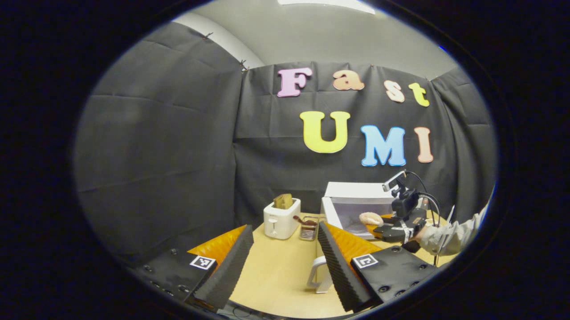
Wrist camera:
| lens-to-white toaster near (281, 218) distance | 22.6 inches |
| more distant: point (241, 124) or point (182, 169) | point (241, 124) |
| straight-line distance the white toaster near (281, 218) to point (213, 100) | 37.3 inches |
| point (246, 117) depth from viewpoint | 42.3 inches |
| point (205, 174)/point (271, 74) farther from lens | point (271, 74) |
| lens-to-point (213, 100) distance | 32.3 inches |
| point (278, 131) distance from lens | 40.5 inches |
